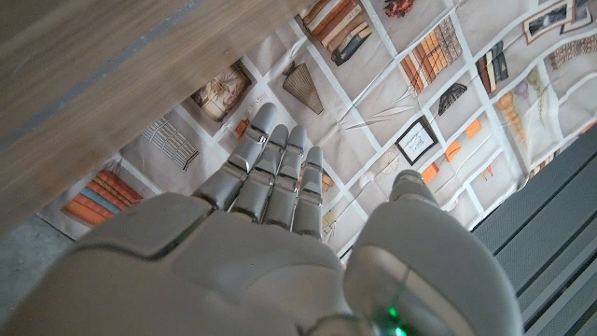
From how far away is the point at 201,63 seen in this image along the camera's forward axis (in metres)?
0.388

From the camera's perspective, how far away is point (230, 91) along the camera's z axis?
1.700 feet

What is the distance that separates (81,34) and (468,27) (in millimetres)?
819

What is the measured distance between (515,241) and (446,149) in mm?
1126

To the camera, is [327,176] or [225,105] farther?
[327,176]

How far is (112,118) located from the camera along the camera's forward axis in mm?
338

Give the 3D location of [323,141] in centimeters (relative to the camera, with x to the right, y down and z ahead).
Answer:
(5.9, -8.8, 58.0)

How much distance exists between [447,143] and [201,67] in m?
0.708

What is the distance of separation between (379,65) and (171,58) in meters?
0.490

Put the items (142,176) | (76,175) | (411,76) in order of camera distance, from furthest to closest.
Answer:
(411,76) > (142,176) > (76,175)

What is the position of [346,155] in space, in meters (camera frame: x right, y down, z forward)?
(0.129, -0.053, 0.601)

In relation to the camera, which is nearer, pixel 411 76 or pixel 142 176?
pixel 142 176

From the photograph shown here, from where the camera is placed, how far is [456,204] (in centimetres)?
71.4

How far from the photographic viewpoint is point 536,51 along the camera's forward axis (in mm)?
639

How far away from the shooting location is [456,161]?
0.676 m

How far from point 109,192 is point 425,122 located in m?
0.874

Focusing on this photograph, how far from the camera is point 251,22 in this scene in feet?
1.272

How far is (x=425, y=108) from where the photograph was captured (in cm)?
61.4

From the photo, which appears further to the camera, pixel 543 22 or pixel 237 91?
pixel 543 22

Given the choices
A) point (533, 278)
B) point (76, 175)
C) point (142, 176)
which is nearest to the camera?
point (76, 175)

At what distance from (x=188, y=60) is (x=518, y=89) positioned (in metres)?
0.933

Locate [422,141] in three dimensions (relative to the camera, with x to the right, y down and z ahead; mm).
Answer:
(368, -96, 636)

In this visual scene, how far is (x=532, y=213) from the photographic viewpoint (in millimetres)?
1321
